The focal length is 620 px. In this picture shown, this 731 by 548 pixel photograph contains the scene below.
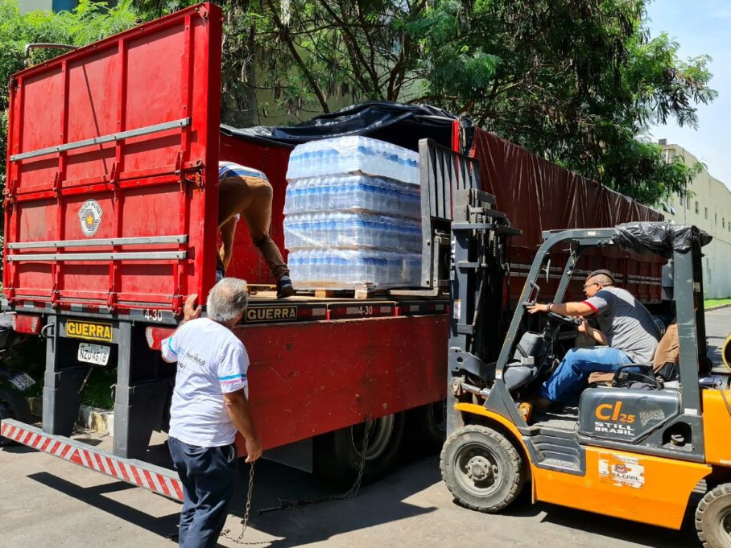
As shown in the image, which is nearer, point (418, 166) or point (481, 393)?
point (481, 393)

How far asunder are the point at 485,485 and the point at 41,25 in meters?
9.62

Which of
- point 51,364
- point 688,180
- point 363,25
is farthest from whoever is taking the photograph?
point 688,180

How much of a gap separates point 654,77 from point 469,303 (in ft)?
32.5

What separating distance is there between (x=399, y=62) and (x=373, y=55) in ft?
1.97

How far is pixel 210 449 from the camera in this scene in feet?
10.4

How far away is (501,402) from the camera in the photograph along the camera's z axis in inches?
183

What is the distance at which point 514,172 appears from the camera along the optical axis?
272 inches

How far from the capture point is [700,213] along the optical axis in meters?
49.8

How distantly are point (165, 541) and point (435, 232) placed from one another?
3298mm

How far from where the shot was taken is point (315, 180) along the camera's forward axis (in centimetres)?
581

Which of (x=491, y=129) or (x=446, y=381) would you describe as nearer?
(x=446, y=381)

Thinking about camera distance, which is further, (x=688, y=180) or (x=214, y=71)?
(x=688, y=180)

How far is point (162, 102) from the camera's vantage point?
13.4ft

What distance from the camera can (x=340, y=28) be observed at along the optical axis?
1166 centimetres

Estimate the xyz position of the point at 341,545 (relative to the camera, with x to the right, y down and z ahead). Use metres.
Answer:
(-0.16, 1.78, 4.07)

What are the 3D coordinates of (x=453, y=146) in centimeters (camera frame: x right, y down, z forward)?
(85, -123, 596)

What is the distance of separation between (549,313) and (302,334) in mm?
1859

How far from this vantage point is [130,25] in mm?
9980

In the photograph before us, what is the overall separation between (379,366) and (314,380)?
809mm

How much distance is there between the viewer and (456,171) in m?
5.85

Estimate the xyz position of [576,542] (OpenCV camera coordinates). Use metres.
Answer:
(1.44, 1.84, 4.23)

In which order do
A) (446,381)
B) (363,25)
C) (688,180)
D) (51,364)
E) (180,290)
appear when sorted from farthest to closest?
1. (688,180)
2. (363,25)
3. (446,381)
4. (51,364)
5. (180,290)
